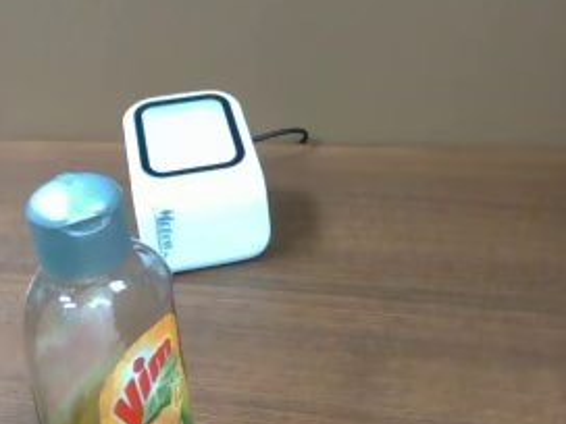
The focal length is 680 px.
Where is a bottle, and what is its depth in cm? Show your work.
Pixel: (100, 312)
Opposite edges: (31, 372), (179, 347)
Span in the image = sqrt((179 - 31)**2 + (372 - 347)**2) = 150 px
Real span ~ 5.2 cm
Distance = focal length * real span / span in the image = 680 * 5.2 / 150 = 23.6 cm
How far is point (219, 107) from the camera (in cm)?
51.6
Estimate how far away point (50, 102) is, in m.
0.684
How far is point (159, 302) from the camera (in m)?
0.244
